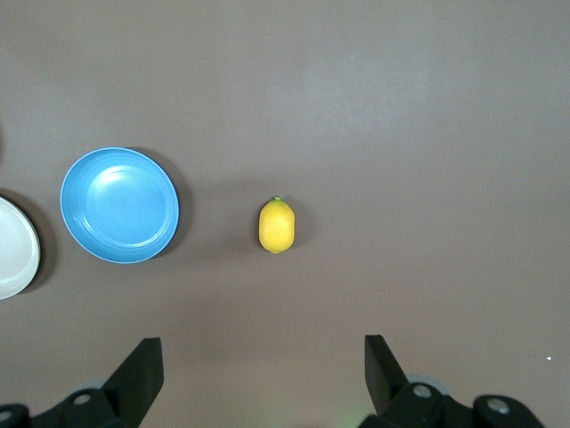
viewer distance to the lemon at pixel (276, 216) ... 54.5 cm
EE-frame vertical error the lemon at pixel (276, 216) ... 1.4 cm up
